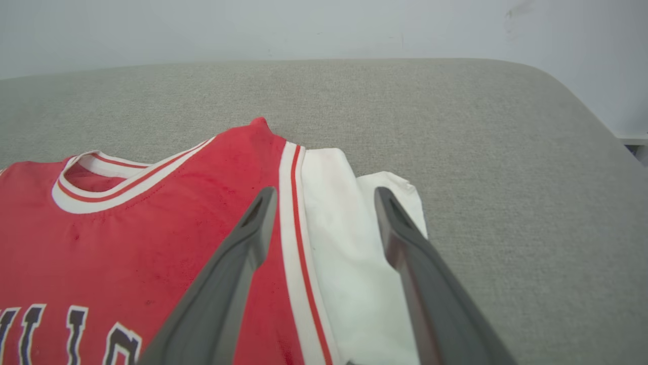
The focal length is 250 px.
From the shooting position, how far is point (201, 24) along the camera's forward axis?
477 millimetres

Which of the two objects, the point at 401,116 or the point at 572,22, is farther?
the point at 572,22

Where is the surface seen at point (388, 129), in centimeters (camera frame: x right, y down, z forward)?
(6.4, -5.1, 24.4)

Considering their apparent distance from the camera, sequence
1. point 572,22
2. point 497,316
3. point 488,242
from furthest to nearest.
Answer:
point 572,22
point 488,242
point 497,316

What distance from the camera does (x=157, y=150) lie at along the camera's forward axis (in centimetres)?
23.7

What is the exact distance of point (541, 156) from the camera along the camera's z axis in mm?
221

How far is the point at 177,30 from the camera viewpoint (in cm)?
48.6

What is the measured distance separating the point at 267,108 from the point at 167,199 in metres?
0.142

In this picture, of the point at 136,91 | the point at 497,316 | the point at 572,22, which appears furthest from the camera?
the point at 572,22

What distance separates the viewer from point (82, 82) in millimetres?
355

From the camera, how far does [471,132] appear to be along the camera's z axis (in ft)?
0.791

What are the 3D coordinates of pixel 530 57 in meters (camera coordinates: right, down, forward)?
(0.426, -0.253, 0.488)

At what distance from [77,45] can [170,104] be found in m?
0.475

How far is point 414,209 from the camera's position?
0.603ft

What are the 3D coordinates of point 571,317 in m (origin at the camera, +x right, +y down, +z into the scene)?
(0.154, 0.086, 0.143)

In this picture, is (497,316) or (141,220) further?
(141,220)

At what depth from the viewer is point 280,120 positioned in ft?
0.846

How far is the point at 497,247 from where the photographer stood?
17.0cm

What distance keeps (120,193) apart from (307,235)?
0.503ft

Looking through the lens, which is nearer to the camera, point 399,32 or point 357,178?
point 357,178

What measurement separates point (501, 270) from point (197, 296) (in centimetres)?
18.3

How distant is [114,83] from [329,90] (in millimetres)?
314

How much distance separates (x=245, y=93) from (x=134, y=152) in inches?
5.32
